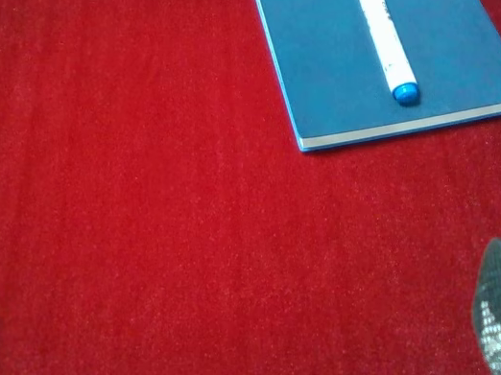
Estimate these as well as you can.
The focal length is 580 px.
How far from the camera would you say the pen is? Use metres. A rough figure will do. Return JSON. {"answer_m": 0.38}
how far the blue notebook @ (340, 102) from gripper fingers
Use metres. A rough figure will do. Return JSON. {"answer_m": 0.28}
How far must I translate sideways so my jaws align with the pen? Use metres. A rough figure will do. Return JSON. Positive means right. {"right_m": 0.12}
